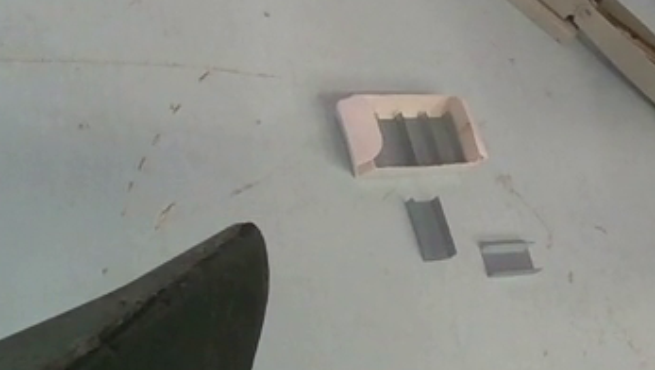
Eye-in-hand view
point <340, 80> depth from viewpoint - 34.8 cm
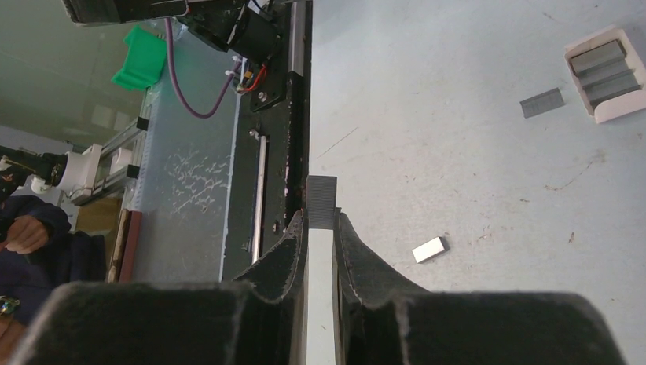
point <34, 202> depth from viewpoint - 95.9 cm
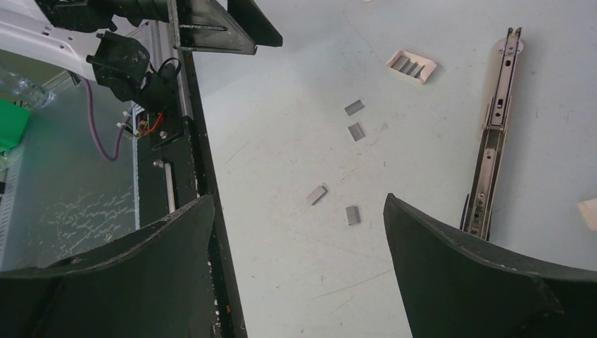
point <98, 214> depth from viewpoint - 54.9 cm
